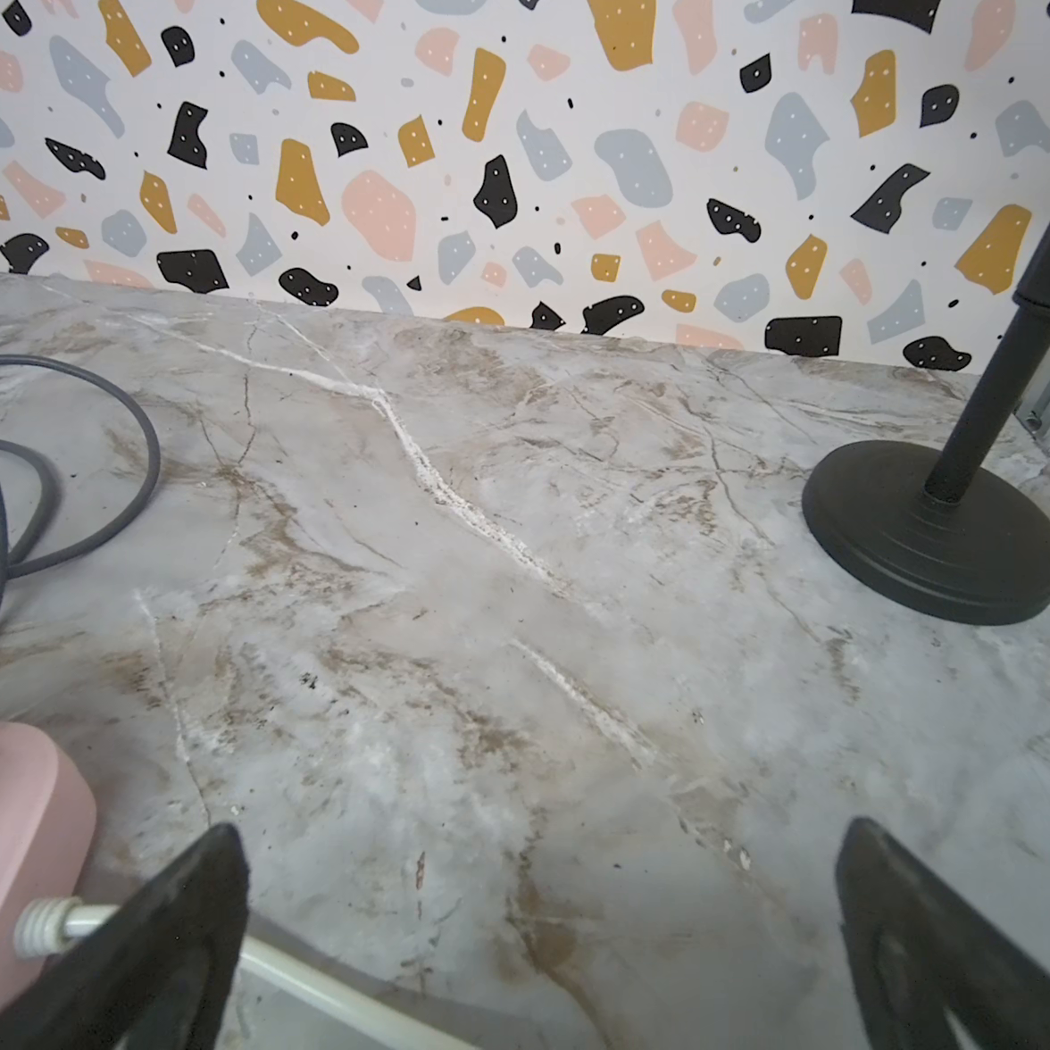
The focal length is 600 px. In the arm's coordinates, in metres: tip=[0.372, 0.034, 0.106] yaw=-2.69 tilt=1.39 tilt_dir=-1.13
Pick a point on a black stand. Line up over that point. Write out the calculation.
Black stand: pixel (929, 527)
Where the gripper would land: (524, 1040)
Gap right in the picture ≈ 0.178 m
Gap up in the picture ≈ 0.173 m
Picture right, in the arm's axes = (cos(yaw), sin(yaw)) = (cos(-2.69), sin(-2.69)) = (-0.900, -0.436)
Picture up, in the arm's axes = (-sin(yaw), cos(yaw)) = (0.436, -0.900)
Move = gap right × picture right + gap up × picture up = 0.178 × (-0.900, -0.436) + 0.173 × (0.436, -0.900) = (-0.085, -0.233) m
Goal = tip + move = (0.372, 0.034) + (-0.085, -0.233) = (0.287, -0.199) m
Length of the move = √((-0.085)² + (-0.233)²) = 0.248 m
Lined up already (within 0.02 m)? 0.248 ≥ 0.02, so no
